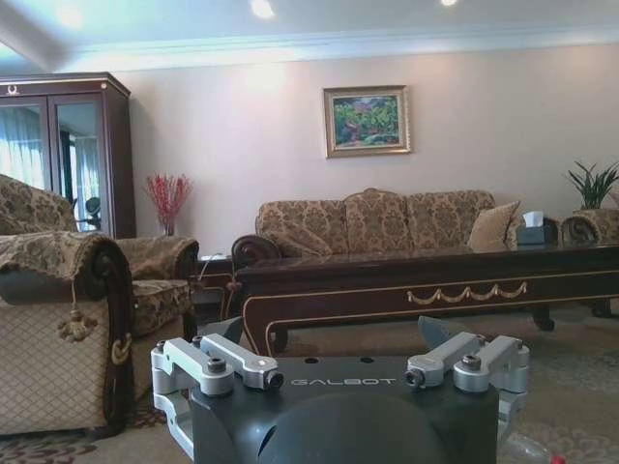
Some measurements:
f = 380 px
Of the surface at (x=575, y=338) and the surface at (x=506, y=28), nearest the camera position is the surface at (x=575, y=338).
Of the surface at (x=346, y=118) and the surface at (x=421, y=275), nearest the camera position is the surface at (x=421, y=275).
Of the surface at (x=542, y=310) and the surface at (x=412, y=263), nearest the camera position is the surface at (x=412, y=263).
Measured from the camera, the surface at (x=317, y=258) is 1.8 meters away.
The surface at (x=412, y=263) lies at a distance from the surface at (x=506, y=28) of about 3.3 meters.
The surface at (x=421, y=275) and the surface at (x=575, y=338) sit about 1.2 meters from each other.
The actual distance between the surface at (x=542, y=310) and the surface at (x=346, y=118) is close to 2.3 meters.
